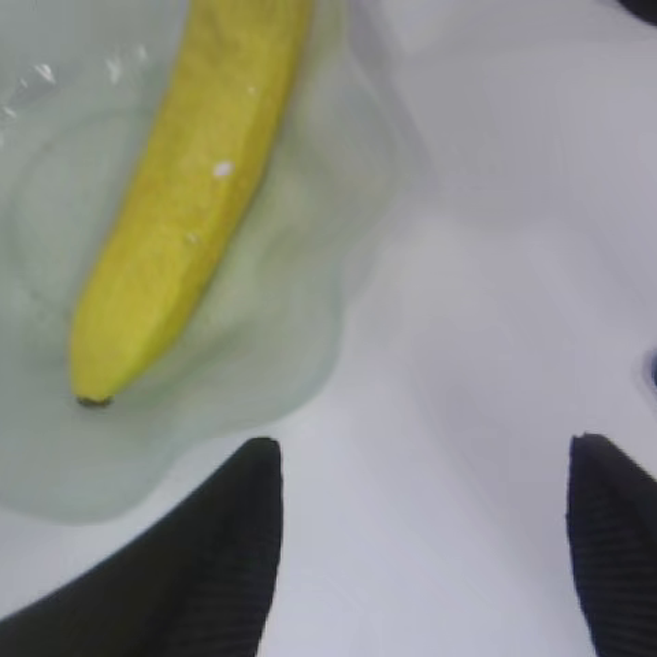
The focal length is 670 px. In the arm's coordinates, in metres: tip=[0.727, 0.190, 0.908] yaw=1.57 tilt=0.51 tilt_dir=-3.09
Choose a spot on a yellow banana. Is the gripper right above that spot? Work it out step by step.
Yellow banana: at (211, 140)
Going straight down, the gripper lands at: (428, 441)
Gap right in the image ≈ -0.073 m
Gap up in the image ≈ 0.099 m
Image right, in the arm's axes = (cos(yaw), sin(yaw)) = (cos(1.57), sin(1.57)) = (0.001, 1.000)
Image up, in the arm's axes = (-sin(yaw), cos(yaw)) = (-1.000, 0.001)
Move = gap right × image right + gap up × image up = -0.073 × (0.001, 1.000) + 0.099 × (-1.000, 0.001) = (-0.099, -0.073) m
Target = tip + move = (0.727, 0.190) + (-0.099, -0.073) = (0.628, 0.117) m
Distance to move = √((-0.099)² + (-0.073)²) = 0.123 m
Lined up (within 0.02 m)? 0.123 ≥ 0.02, so no
